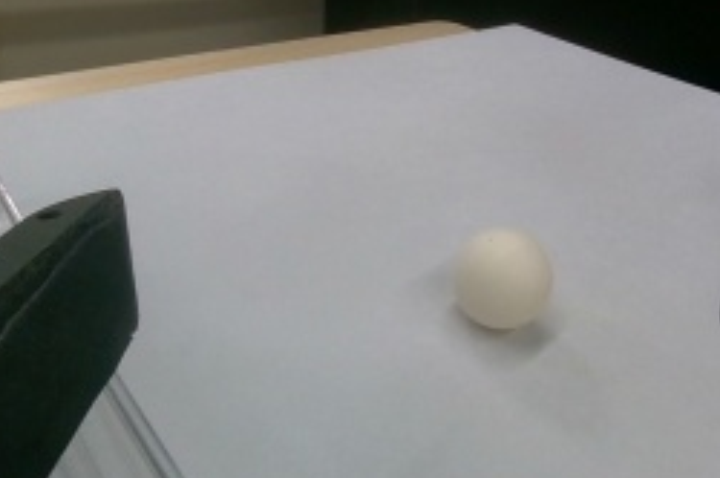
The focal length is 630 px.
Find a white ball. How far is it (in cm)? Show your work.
Pixel: (502, 269)
Edges: (504, 228), (504, 326)
Size in pixels = 326 - 228 = 98 px
True size ≈ 3.7 cm
Distance = focal length * true size / size in pixels = 630 * 3.7 / 98 = 23.8 cm
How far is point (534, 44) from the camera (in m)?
0.623
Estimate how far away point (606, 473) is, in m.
0.200
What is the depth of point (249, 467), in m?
0.190
